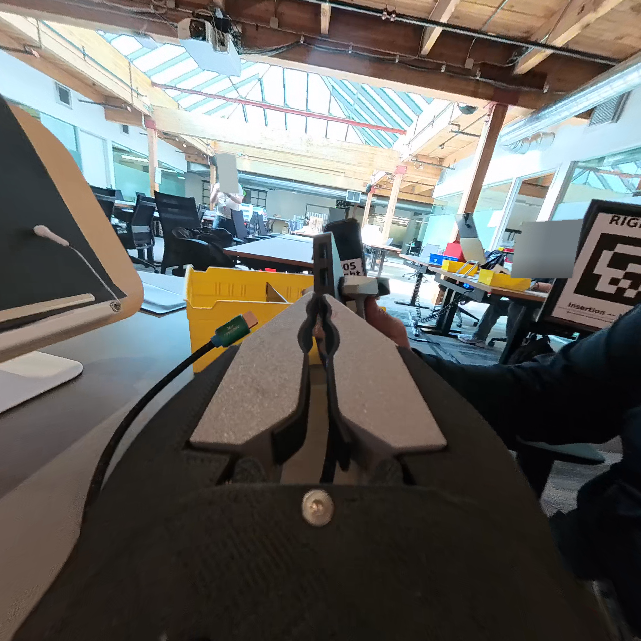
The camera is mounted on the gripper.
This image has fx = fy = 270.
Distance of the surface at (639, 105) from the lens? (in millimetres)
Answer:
3097 mm.
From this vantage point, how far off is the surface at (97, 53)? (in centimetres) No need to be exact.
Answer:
It's 466 cm away.
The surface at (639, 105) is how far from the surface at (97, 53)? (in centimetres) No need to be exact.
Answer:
Around 799 cm, point to point.
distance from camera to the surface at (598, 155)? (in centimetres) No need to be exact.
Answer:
Approximately 350 cm.
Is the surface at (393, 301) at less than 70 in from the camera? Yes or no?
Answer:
No.
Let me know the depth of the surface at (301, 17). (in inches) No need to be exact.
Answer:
The surface at (301, 17) sits about 130 in away.
